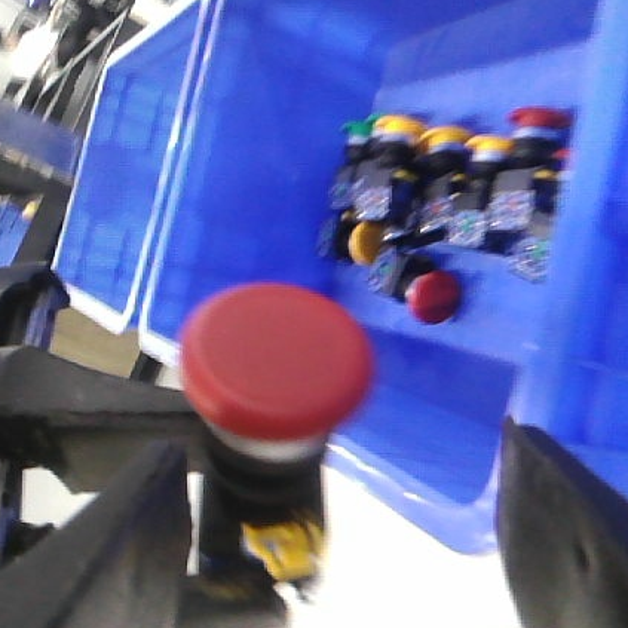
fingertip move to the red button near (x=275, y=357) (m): 0.013 left, 0.010 up, 0.026 forward
